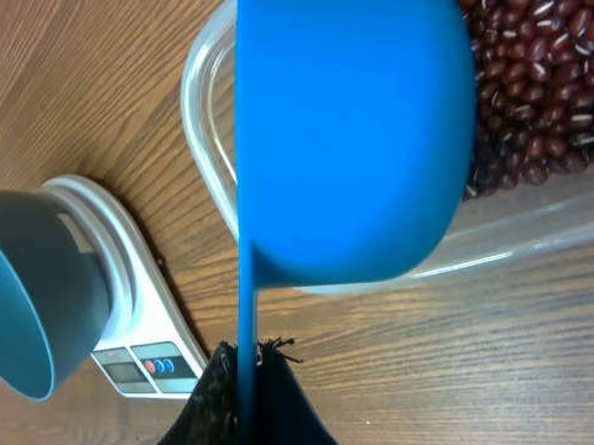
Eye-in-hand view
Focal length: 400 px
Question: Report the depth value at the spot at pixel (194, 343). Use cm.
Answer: approximately 31.9 cm

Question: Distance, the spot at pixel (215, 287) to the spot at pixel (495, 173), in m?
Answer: approximately 0.209 m

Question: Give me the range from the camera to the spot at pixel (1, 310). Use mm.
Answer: approximately 336 mm

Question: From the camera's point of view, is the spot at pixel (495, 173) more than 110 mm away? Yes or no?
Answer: yes

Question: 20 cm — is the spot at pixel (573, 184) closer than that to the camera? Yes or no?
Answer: yes

